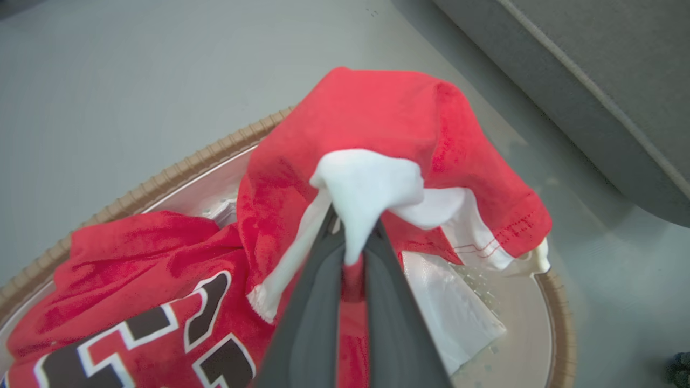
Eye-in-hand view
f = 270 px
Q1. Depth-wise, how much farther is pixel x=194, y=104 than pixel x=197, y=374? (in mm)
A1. 195 mm

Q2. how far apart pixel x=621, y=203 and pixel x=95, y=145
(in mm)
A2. 696 mm

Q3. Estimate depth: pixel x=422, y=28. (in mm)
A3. 399 mm

